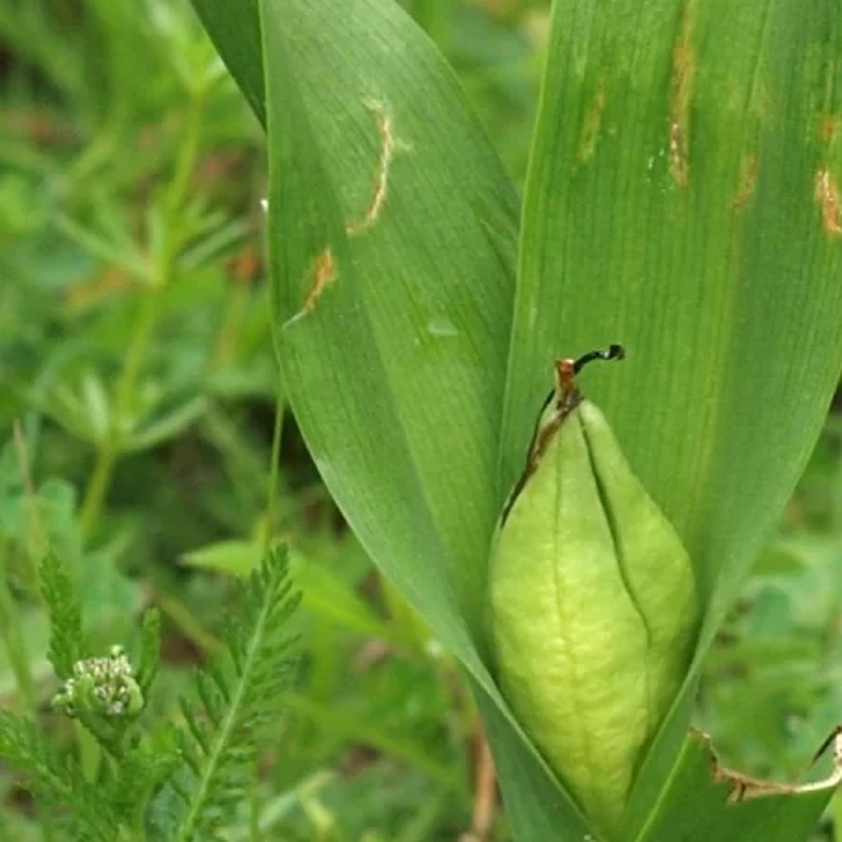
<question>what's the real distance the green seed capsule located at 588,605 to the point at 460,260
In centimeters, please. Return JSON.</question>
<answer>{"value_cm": 3.7}</answer>
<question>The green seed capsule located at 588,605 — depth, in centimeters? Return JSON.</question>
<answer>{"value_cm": 35.9}</answer>
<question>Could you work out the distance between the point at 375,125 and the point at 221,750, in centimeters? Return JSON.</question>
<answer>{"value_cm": 6.1}</answer>
